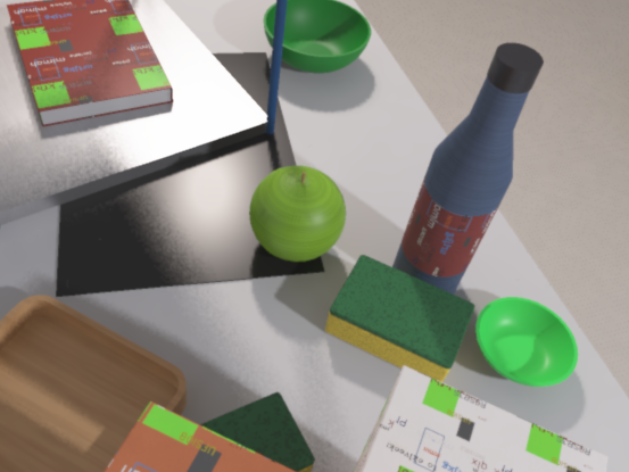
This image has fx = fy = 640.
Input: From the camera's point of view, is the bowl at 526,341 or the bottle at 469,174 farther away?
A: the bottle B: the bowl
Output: B
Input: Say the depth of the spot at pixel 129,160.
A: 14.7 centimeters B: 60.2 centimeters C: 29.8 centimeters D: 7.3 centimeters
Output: B
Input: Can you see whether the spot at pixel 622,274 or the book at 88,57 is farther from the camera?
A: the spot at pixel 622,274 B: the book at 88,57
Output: A
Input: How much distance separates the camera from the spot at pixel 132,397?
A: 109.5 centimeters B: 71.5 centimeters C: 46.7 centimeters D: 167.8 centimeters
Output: C
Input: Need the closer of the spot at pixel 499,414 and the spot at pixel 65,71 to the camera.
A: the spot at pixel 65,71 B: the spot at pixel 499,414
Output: B
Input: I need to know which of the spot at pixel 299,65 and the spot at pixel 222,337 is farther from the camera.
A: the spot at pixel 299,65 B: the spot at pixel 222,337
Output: A
